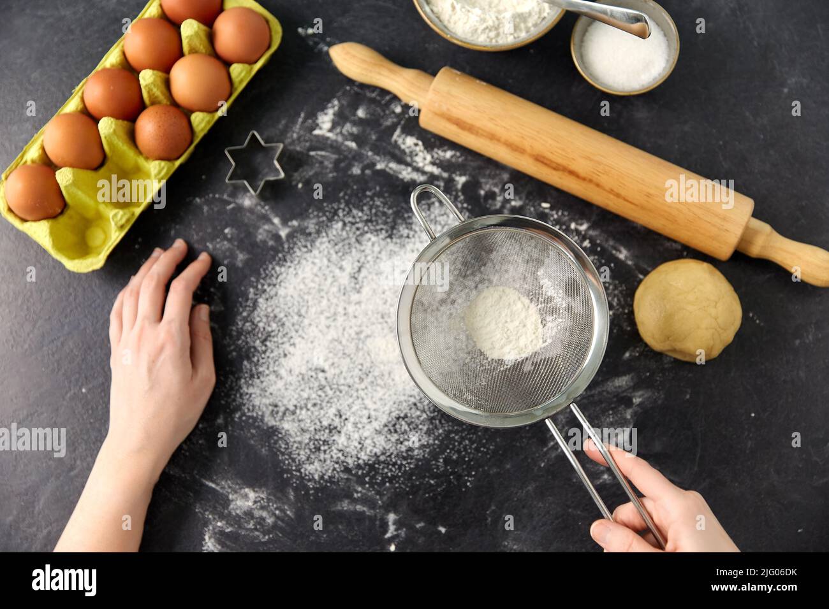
How long is the metal sieve at (506, 379), as best you can tell in mm?
Answer:
317
Please, the length of the star-shaped cookie cutter at (264, 179) in mm?
Answer:
55
Tell me how wide the metal sieve at (506, 379) is. I need it in mm.
Answer:
154
Is the breadth of the ball of dough at (687, 310) smaller than 200 mm? (Y/N)
Answer:
Y
In this image, is the brown egg at (199, 83) narrower than 23 mm? (Y/N)
Answer:
N
What distance separates the brown egg at (199, 83) from the camera in mm?
Answer:
661
